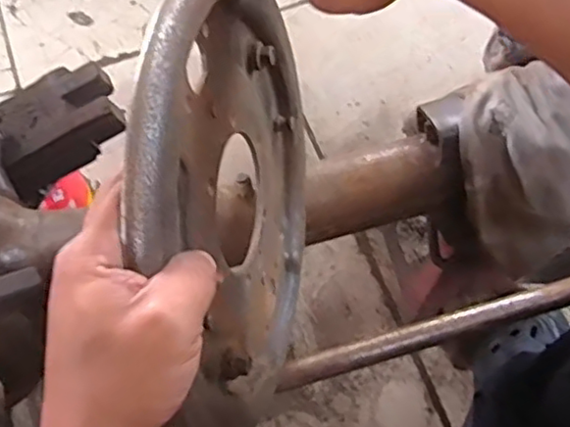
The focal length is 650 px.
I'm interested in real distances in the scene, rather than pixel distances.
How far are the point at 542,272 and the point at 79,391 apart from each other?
1.733 feet

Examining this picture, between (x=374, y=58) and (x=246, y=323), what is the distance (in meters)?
0.680

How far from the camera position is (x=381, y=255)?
90.3cm

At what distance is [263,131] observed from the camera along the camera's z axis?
481mm

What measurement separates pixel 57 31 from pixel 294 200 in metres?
0.699

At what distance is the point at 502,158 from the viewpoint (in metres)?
0.580

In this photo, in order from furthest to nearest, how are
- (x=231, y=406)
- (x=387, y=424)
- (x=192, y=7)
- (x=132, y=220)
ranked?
(x=387, y=424)
(x=231, y=406)
(x=192, y=7)
(x=132, y=220)

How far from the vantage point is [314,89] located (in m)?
1.013

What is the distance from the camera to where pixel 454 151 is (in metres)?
0.582

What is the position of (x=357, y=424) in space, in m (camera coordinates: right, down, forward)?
(0.089, 0.260, 0.805)

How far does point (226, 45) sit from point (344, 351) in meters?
0.257

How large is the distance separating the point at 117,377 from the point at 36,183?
1.993 feet

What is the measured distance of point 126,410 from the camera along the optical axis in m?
0.262

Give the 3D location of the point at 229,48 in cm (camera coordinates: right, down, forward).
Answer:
(-3.5, -10.5, 40.7)

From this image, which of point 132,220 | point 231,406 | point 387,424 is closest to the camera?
point 132,220

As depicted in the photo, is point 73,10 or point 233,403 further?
point 73,10

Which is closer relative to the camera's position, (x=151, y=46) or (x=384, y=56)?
(x=151, y=46)

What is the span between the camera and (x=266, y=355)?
483mm

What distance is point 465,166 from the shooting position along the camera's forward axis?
0.584 meters

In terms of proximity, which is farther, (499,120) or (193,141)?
(499,120)

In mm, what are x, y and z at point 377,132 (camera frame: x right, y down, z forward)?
(141, -124, 988)

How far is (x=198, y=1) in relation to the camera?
326 mm

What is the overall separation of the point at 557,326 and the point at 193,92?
0.619 m
